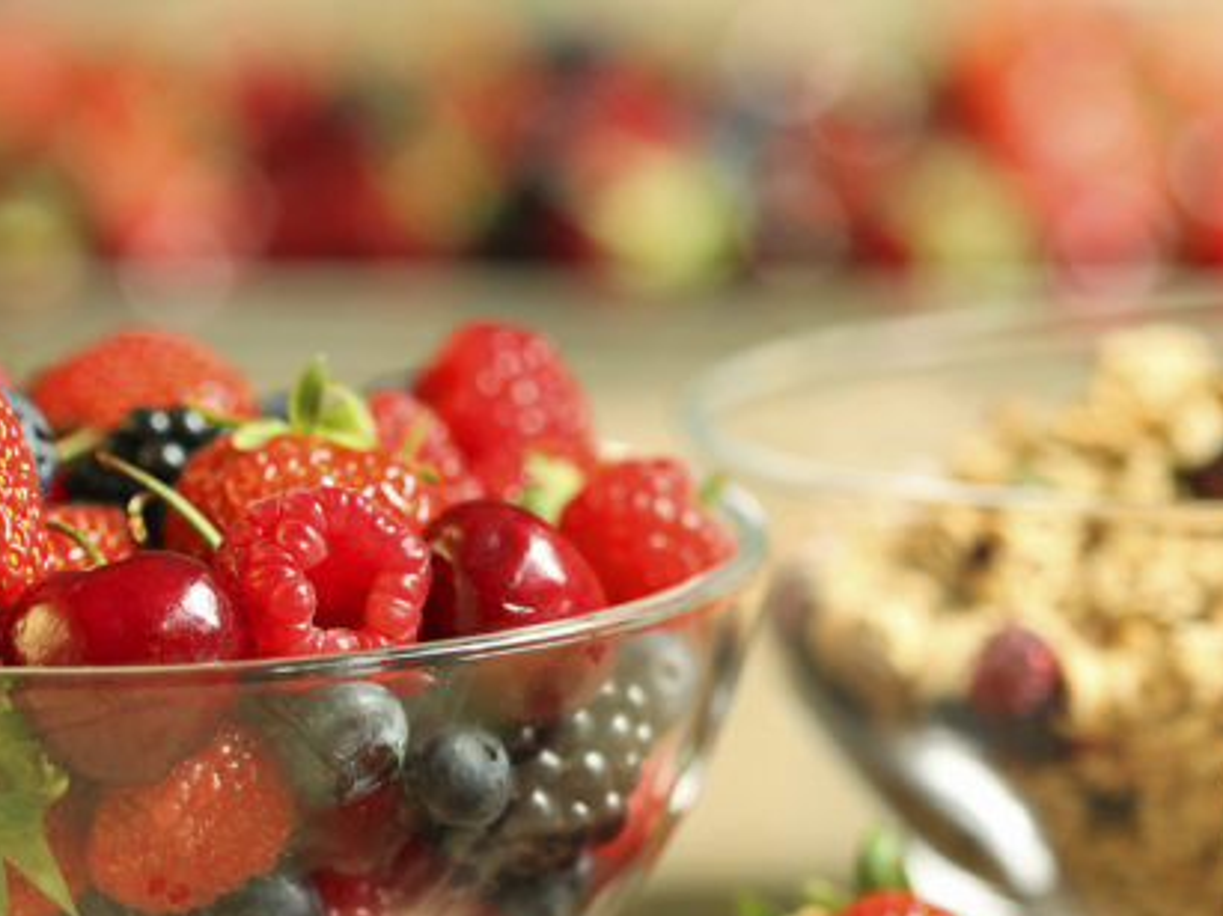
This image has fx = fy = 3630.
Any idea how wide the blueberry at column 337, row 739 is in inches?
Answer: 0.5 in
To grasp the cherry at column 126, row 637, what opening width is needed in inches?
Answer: 1.0 in
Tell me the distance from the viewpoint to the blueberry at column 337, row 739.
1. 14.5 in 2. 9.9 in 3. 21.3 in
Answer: 1. 14.5 in
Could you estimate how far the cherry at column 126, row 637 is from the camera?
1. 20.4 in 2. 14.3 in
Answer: 2. 14.3 in
